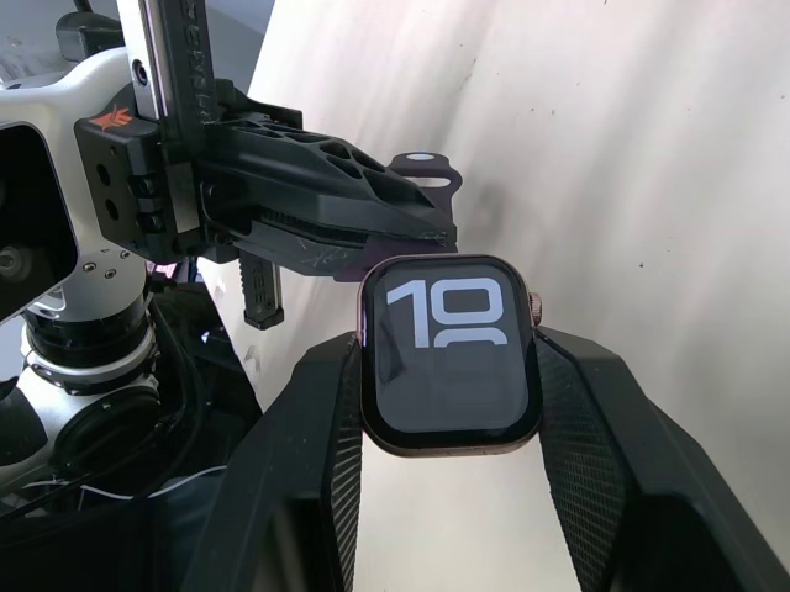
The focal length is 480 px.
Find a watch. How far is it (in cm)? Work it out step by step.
Position in the image: (449, 354)
Endpoints: (446, 255), (453, 455)
Apparent span = √((453 − 446)² + (455 − 255)²) = 200 px
True span ≈ 4.0 cm
Depth = focal length × true span ÷ apparent span = 480 × 4.0 ÷ 200 = 9.6 cm
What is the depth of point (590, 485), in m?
0.067
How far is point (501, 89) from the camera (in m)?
0.190
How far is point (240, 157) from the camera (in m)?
0.115
